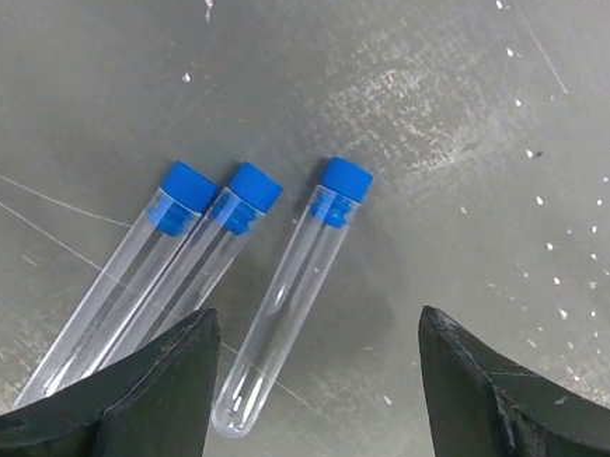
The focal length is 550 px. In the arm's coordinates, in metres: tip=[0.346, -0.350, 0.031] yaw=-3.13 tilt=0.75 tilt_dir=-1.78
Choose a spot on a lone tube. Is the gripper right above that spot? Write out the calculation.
Lone tube: pixel (283, 302)
Where the gripper would land: (308, 312)
Offset right in the image ≈ -0.007 m
Offset up in the image ≈ 0.003 m
Image right, in the arm's axes = (cos(yaw), sin(yaw)) = (cos(-3.13), sin(-3.13)) = (-1.000, -0.012)
Image up, in the arm's axes = (-sin(yaw), cos(yaw)) = (0.012, -1.000)
Move = offset right × image right + offset up × image up = -0.007 × (-1.000, -0.012) + 0.003 × (0.012, -1.000) = (0.007, -0.003) m
New position = tip + move = (0.346, -0.350) + (0.007, -0.003) = (0.353, -0.353) m
Distance to move = √(0.007² + (-0.003)²) = 0.008 m
Lined up (within 0.02 m)? 0.008 < 0.02, so yes
